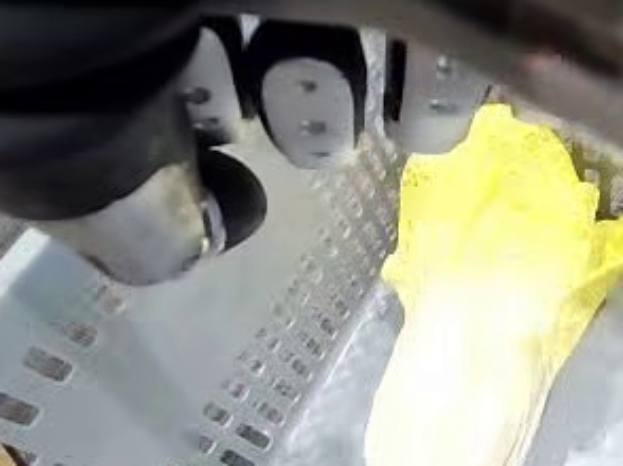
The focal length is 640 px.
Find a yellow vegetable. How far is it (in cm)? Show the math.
Location: (501, 270)
Edge pixels: (383, 267), (561, 367)
Apparent size = √((561 - 383)² + (367 - 267)²) = 204 px
Physical size ≈ 9.2 cm
Distance from the camera = focal length × physical size / apparent size = 640 × 9.2 / 204 = 28.9 cm
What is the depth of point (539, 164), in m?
0.294
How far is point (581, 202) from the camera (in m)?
0.285
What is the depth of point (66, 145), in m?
0.071
